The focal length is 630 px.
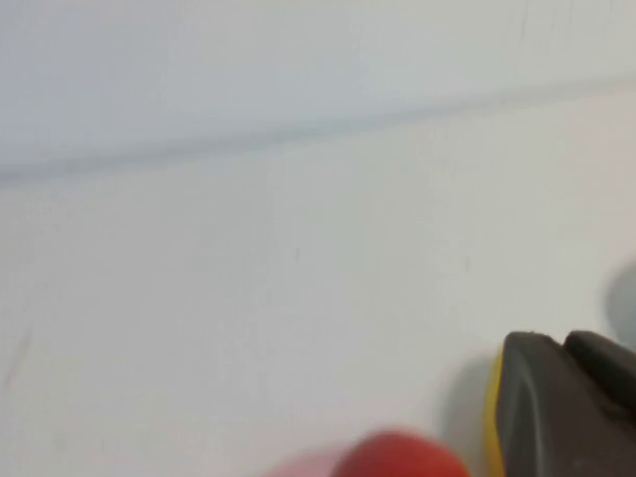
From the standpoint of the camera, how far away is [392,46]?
683 mm

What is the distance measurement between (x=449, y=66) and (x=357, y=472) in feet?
1.72

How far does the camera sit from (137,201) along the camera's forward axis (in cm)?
66.9

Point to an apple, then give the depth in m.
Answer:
(399, 465), 0.301 m

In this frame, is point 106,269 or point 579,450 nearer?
point 579,450

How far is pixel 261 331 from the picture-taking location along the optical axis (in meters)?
0.50

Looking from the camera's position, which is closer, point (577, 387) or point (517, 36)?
point (577, 387)

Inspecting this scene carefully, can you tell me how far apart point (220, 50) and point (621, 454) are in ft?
2.06

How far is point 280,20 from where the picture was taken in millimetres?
638

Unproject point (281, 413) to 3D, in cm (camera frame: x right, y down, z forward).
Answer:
(-2.5, 12.2, 43.7)

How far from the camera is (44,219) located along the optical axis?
65.7 centimetres

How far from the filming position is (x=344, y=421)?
1.400 feet

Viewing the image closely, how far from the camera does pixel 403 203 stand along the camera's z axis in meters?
0.63

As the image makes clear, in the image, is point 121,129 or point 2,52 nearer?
point 2,52

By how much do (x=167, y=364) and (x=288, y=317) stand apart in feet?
0.33

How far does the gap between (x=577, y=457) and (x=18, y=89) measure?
67.2 cm

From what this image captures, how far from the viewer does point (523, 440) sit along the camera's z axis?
0.314 ft

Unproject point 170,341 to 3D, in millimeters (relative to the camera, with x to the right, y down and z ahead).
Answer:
(-118, 83, 502)
